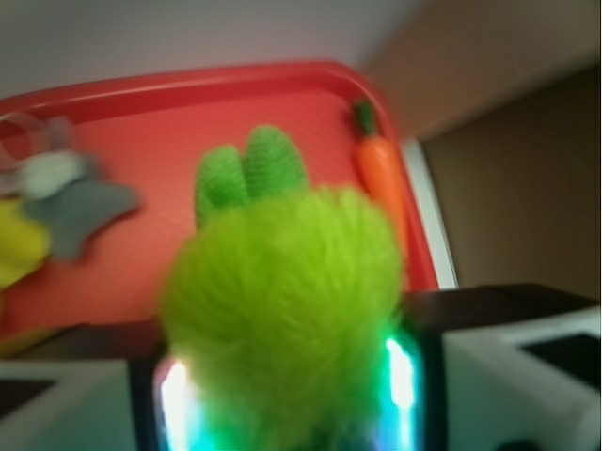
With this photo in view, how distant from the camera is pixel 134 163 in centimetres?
19.2

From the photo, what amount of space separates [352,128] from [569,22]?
14.9 centimetres

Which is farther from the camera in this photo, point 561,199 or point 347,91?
point 347,91

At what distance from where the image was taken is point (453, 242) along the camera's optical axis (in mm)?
276

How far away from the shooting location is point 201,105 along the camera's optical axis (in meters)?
0.208

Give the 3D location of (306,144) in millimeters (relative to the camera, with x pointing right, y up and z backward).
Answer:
(15, 64, -232)

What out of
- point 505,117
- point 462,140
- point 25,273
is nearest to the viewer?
point 25,273

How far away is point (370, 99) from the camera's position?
0.761 ft

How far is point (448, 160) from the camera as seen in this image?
0.260m

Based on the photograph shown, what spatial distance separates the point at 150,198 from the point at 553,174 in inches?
10.31

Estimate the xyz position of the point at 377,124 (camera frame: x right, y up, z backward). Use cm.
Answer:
(7.0, 8.0, -23.4)

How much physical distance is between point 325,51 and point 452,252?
203 millimetres

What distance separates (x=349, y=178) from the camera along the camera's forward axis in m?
0.245

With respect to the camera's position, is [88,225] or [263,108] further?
[263,108]

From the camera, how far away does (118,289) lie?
18.7 cm

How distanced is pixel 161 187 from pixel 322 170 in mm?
116

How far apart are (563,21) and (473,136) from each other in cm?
11.5

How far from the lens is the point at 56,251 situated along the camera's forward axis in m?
0.168

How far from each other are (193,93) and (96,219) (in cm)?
10.0

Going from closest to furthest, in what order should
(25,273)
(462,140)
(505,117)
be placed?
(25,273)
(505,117)
(462,140)

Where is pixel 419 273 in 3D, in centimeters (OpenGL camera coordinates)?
(10.7, -3.5, -24.8)

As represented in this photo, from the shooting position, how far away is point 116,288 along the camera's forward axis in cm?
18.7
